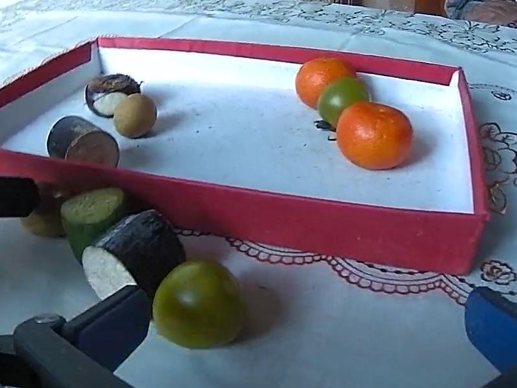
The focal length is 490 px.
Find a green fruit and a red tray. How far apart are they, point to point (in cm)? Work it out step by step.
Green fruit: pixel (197, 307), depth ≈ 15.7 cm
Red tray: pixel (236, 160), depth ≈ 28.5 cm
Gap in the image plane ≈ 5.2 cm
Depth gap = 28.5 - 15.7 = 12.8 cm
Total distance = sqrt(gap in the image plane^2 + depth gap^2) = sqrt(5.2^2 + 12.8^2) = 13.8 cm
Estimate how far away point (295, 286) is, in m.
0.201
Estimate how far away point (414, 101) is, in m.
0.356
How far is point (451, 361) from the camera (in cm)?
16.6
